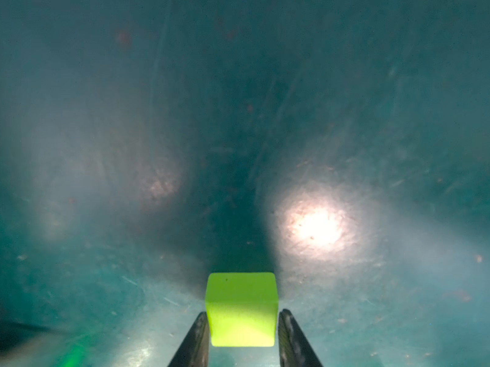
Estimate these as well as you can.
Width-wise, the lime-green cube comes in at 30 mm.
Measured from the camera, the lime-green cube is 86 mm away.
